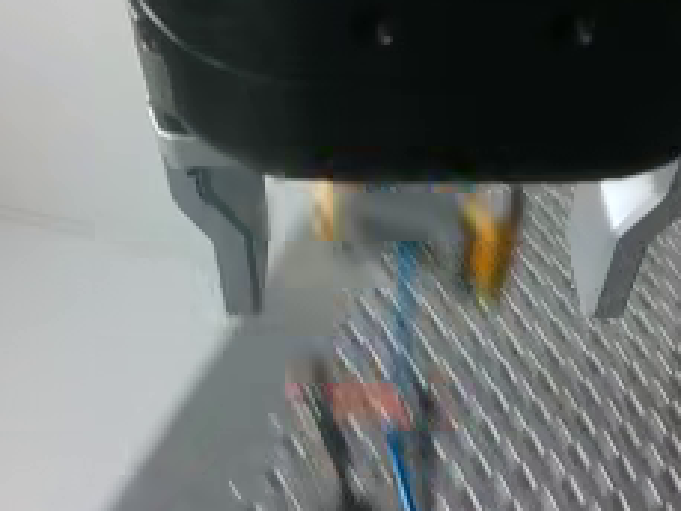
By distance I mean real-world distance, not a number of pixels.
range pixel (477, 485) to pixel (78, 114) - 130.0 centimetres
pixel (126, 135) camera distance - 153.0 centimetres
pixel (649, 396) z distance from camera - 43.0 centimetres
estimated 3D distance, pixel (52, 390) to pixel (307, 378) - 108.4 centimetres
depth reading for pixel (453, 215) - 27.0 centimetres
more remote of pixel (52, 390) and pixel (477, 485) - Pixel (52, 390)
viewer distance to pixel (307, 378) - 44.3 centimetres
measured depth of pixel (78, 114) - 154.0 centimetres
